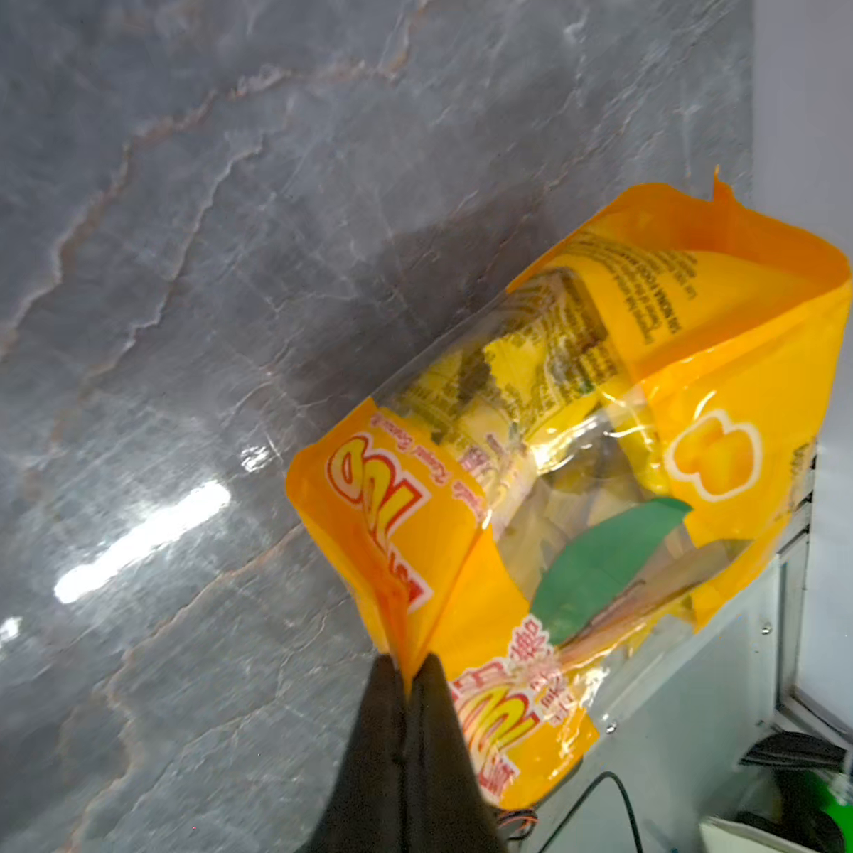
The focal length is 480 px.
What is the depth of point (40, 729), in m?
0.146
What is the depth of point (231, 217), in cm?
12.4
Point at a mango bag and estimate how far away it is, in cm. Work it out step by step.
Position in the image: (636, 443)
Edge pixels: (388, 653), (852, 272)
Apparent span = √((852 - 388)² + (653 - 272)²) = 600 px
True span ≈ 13.5 cm
Distance = focal length · true span / apparent span = 480 · 13.5 / 600 = 10.8 cm
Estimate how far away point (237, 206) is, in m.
0.124
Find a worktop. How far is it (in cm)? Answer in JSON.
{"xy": [9, 296], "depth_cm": 11.0}
